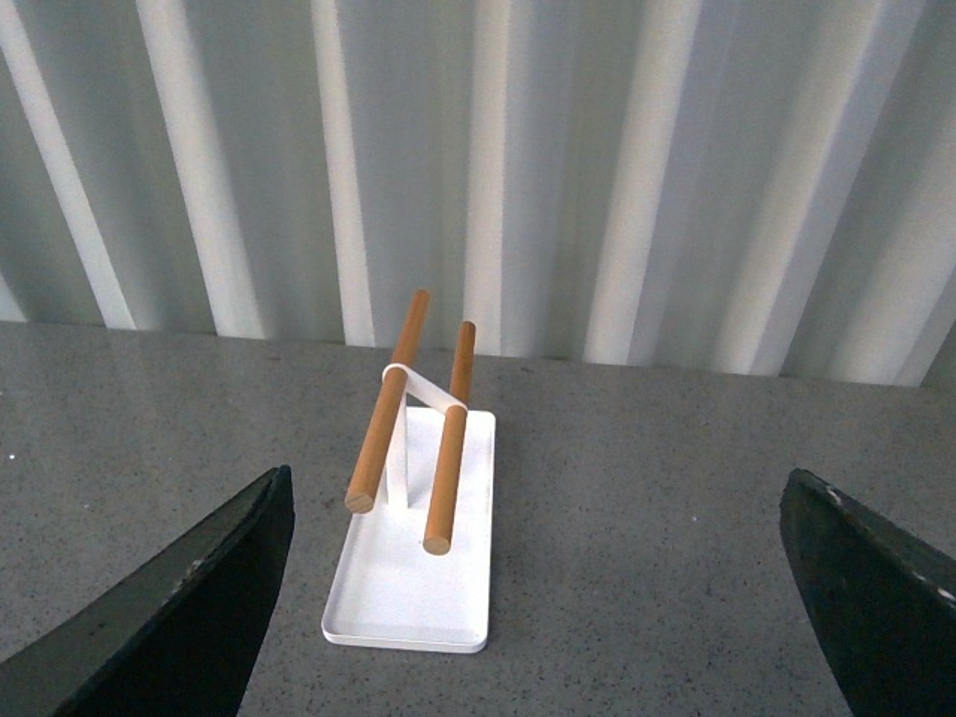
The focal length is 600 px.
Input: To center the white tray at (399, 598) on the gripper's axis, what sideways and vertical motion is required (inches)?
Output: Go 2.4 in to the left and 10.4 in down.
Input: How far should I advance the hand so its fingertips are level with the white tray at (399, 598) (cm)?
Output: Roughly 19.1 cm ahead of the tips.
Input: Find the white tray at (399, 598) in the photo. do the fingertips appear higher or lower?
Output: In the photo, the fingertips appear higher than the white tray at (399, 598).
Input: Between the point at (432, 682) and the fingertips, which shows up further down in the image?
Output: In the image, the point at (432, 682) appears further down.
